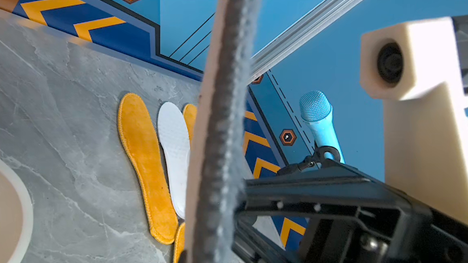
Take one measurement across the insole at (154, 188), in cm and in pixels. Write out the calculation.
True span: about 23.4 cm
Opposite edges: (125, 95), (172, 242)
Span in pixels = sqrt((172 - 125)^2 + (242 - 95)^2) = 154 px
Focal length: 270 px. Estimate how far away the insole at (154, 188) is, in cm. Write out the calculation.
Depth = focal length * true span / span in pixels = 270 * 23.4 / 154 = 41.0 cm
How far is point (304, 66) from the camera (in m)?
0.74
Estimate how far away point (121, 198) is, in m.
0.37
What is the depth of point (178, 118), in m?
0.56
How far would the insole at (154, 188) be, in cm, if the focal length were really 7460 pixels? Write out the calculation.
Depth = focal length * true span / span in pixels = 7460 * 23.4 / 154 = 1133.5 cm
